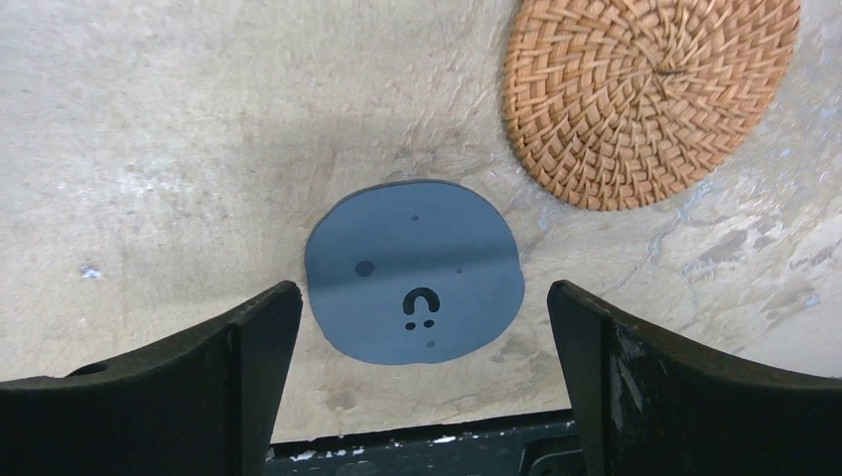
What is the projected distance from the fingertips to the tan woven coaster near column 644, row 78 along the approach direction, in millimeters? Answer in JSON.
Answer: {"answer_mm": 46}
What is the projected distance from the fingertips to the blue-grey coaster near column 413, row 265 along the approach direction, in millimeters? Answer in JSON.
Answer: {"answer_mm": 12}
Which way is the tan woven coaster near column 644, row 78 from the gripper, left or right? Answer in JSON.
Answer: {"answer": "right"}
